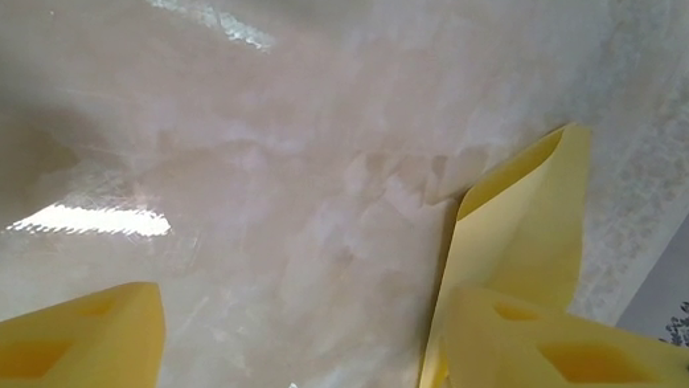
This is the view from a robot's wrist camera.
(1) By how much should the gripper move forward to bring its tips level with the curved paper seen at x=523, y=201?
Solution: 125 millimetres
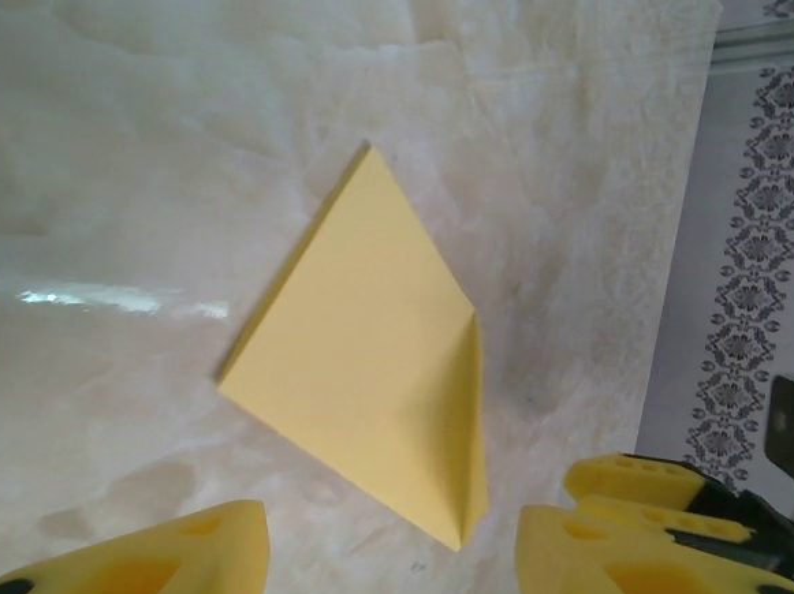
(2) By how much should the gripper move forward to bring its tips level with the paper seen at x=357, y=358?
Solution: 107 millimetres
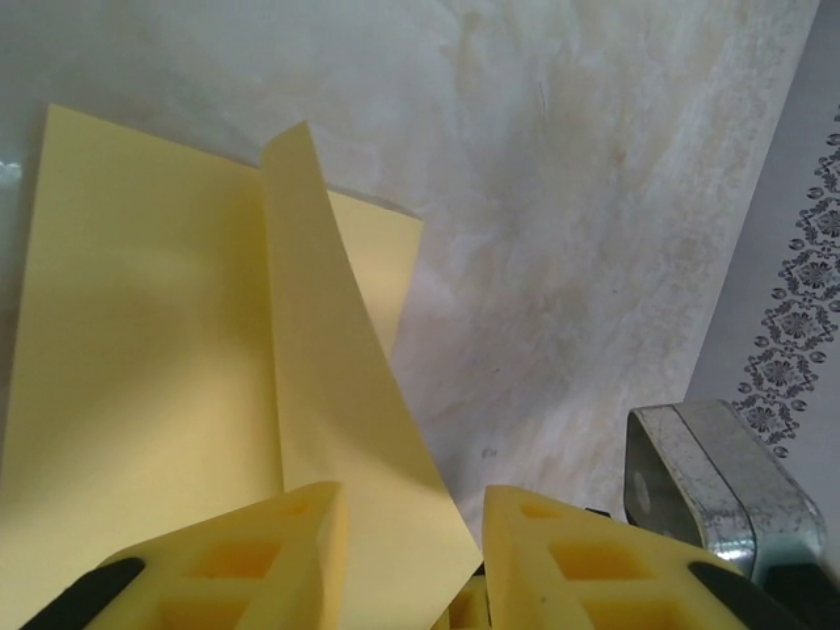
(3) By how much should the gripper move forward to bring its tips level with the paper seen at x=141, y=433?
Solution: 15 millimetres
